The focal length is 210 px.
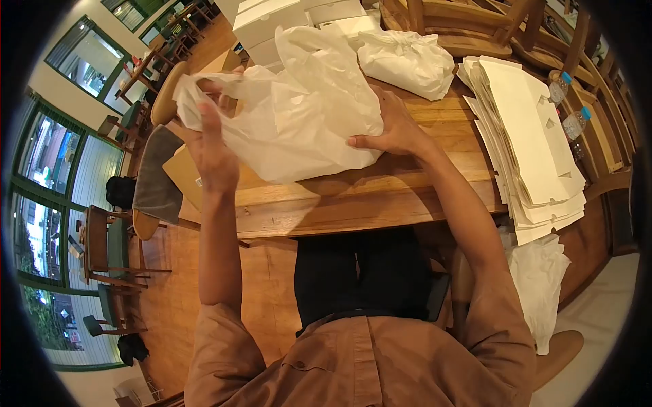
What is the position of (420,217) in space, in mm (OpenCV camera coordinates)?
(166, 30, 345)

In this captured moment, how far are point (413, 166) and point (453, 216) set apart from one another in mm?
125

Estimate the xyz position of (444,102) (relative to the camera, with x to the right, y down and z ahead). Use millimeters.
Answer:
(269, -227, 385)

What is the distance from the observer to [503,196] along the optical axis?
29.7 cm

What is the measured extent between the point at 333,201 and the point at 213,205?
0.735ft

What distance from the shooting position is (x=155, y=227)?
59.0cm

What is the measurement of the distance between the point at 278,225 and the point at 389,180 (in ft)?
0.755

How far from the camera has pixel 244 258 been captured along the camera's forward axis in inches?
47.86

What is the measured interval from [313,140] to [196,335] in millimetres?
333

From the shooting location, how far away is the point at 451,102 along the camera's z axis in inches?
15.04

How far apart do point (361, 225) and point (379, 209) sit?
43 mm

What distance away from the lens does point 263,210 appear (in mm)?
421

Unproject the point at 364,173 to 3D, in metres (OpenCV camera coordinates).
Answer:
(0.072, -0.054, 0.390)

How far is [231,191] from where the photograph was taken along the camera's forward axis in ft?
0.746

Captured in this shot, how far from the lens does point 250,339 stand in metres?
0.259

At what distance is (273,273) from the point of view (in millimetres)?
1145

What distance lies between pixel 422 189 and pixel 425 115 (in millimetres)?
172

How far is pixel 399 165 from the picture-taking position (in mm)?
374
